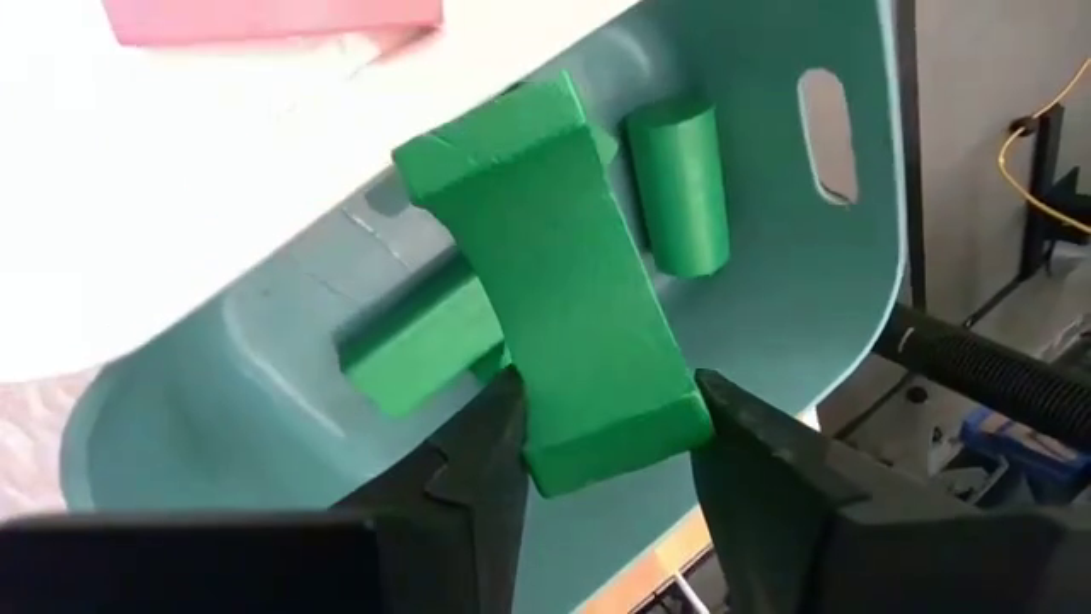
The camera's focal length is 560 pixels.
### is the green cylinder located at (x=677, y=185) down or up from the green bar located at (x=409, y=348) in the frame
up

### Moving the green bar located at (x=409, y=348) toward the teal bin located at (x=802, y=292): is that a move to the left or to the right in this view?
right

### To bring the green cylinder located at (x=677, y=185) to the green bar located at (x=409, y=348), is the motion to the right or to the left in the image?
left

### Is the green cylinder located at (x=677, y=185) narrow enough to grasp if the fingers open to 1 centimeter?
No

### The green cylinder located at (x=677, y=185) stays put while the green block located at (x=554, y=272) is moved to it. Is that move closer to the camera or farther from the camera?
farther

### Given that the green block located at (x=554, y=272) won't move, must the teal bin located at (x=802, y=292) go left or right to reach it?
left

